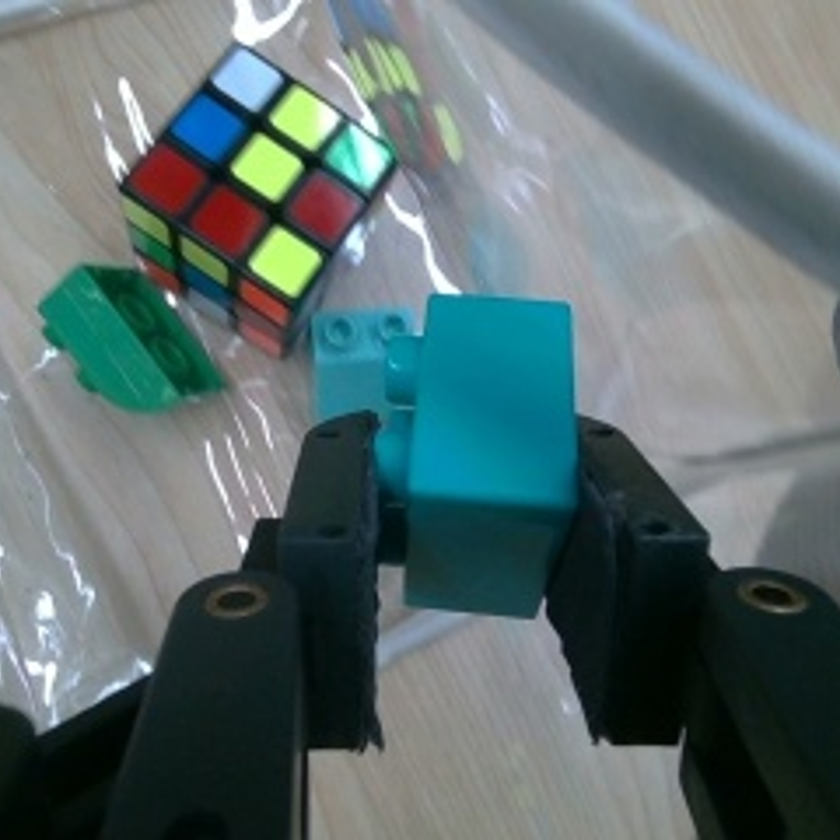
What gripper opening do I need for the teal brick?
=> 20 millimeters
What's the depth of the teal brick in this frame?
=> 92 millimeters
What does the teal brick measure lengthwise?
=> 46 millimeters
